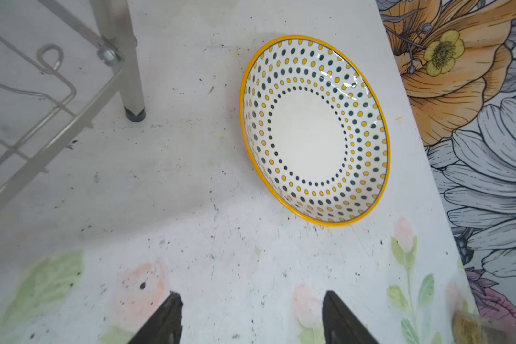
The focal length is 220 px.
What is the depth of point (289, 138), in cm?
25.9
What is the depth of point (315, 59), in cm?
26.9
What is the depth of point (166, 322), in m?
0.075
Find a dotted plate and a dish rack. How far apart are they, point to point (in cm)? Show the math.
Dotted plate: at (312, 117), depth ≈ 27.4 cm
Dish rack: at (115, 40), depth ≈ 11.5 cm
Gap across the image ≈ 14.6 cm
Depth gap = 27.4 − 11.5 = 15.9 cm
Total distance = √(gap across the image² + depth gap²) = √(14.6² + 15.9²) = 21.6 cm
